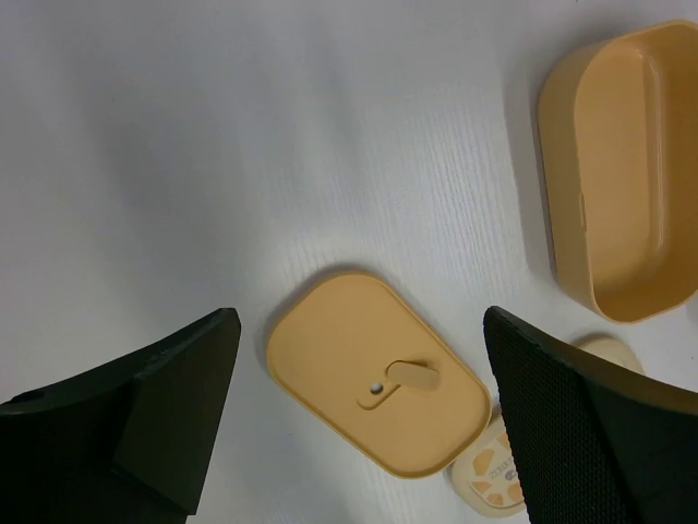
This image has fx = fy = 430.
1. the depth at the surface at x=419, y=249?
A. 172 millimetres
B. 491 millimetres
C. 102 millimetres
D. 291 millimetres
D
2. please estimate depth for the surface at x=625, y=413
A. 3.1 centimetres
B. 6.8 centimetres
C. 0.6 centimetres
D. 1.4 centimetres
B
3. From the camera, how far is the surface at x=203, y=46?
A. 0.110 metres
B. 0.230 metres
B
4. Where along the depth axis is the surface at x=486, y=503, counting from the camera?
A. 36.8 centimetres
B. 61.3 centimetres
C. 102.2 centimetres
A
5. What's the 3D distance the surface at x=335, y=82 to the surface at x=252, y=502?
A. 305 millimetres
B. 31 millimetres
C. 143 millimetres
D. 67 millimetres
A
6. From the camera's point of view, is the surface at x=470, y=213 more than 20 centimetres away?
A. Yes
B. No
A
